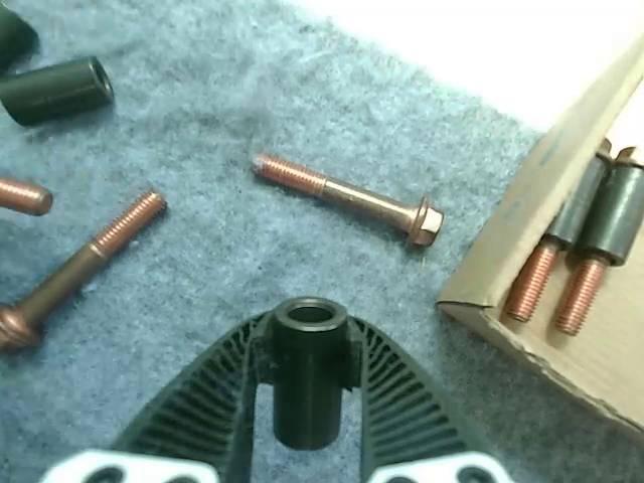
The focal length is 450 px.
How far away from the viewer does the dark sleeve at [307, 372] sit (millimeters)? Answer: 115 mm
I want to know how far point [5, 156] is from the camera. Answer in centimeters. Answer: 17.4 cm
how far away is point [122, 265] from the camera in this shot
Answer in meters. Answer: 0.171 m
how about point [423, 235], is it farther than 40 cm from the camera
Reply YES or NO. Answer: NO
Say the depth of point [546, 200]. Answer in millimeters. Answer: 130 mm
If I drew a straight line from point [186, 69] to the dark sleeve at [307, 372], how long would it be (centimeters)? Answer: 13.3 cm
